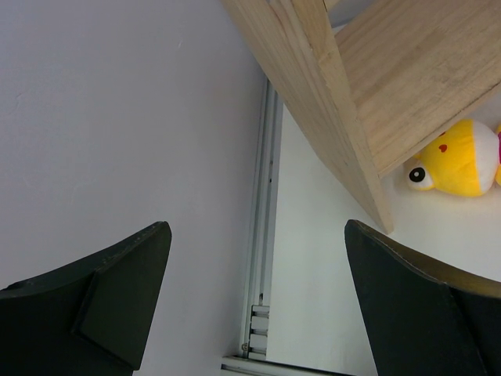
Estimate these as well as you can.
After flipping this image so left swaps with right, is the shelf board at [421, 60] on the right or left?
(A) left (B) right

A

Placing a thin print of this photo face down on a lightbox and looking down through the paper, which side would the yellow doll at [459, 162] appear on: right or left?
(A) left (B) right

A

